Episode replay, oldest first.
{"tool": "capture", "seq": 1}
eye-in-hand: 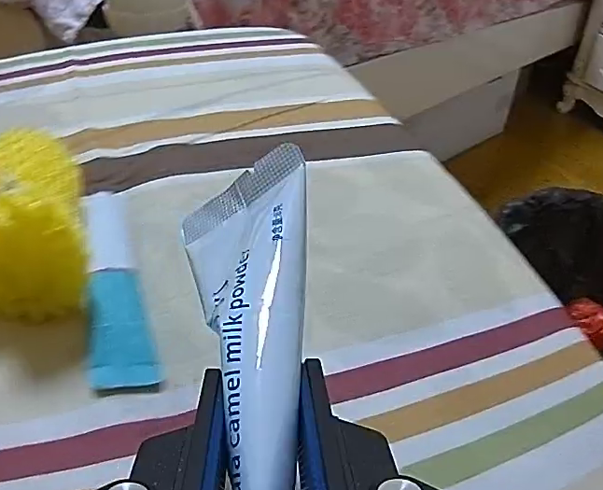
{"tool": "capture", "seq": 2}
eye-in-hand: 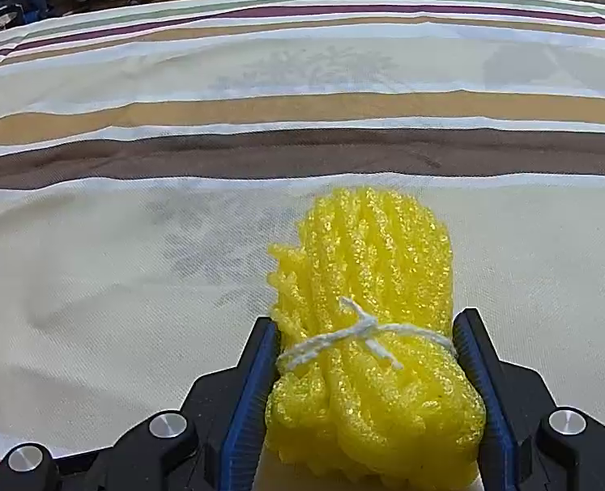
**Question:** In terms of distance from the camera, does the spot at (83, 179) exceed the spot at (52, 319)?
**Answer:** Yep.

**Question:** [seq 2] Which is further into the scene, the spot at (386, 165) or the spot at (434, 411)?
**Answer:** Of the pair the spot at (386, 165) and the spot at (434, 411), the one farther out is the spot at (386, 165).

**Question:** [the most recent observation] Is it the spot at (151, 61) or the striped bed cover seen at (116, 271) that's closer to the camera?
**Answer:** In the comparison between the spot at (151, 61) and the striped bed cover seen at (116, 271), the closer to the camera is the striped bed cover seen at (116, 271).

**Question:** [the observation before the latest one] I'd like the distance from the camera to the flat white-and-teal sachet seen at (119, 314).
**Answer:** Measured from the camera, the flat white-and-teal sachet seen at (119, 314) is 19.3 cm away.

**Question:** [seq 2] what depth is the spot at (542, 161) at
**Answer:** The camera depth at the spot at (542, 161) is 18.3 cm.

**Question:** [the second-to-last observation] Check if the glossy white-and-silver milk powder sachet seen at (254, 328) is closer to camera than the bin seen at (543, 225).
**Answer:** Yep.

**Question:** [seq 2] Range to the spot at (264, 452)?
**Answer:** From the lens, the spot at (264, 452) is about 12.3 cm away.

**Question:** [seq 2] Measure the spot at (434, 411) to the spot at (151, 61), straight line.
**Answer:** A straight line from the spot at (434, 411) to the spot at (151, 61) would be 25.1 cm long.

